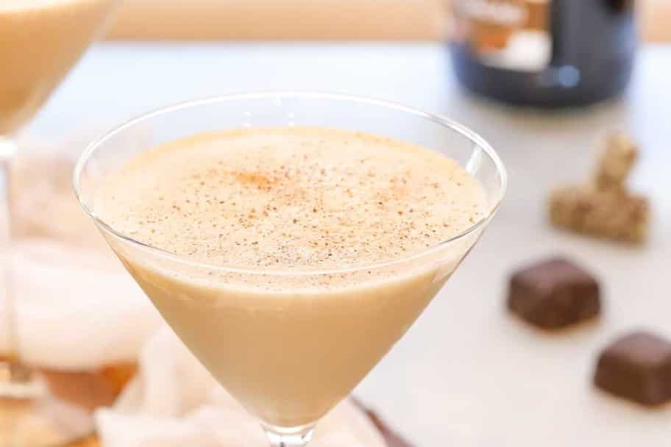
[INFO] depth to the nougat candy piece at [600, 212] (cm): 82.0
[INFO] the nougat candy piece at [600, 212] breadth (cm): 1.6
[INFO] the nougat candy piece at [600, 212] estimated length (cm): 3.6
